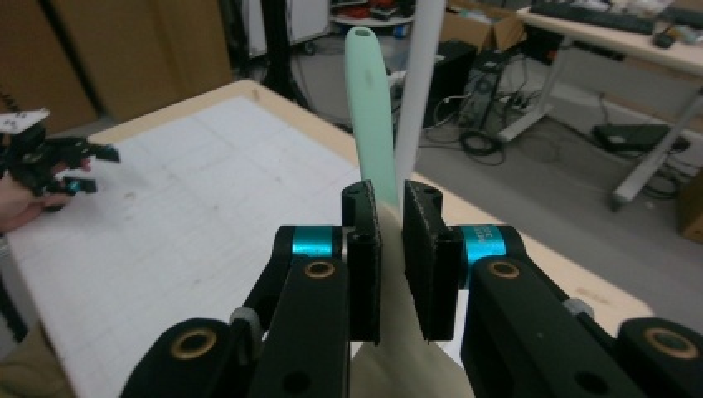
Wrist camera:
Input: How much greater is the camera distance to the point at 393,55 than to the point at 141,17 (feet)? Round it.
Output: 3 ft
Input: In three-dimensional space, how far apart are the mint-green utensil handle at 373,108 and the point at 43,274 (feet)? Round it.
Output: 2 ft
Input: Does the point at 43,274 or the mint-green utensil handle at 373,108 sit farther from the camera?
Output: the point at 43,274
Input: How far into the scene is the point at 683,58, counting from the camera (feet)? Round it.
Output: 4 ft
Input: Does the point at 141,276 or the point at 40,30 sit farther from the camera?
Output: the point at 40,30
